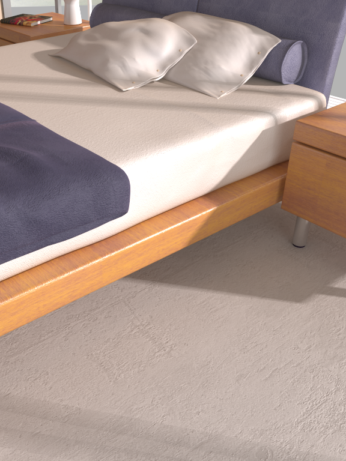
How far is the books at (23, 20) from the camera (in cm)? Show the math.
Edge pixels: (5, 17), (50, 21)
Physical size ≈ 32.1 cm
Apparent size = √((50 − 5)² + (21 − 17)²) = 45 px
Focal length ≈ 530 px
Distance = focal length × physical size / apparent size = 530 × 32.1 / 45 = 378.1 cm
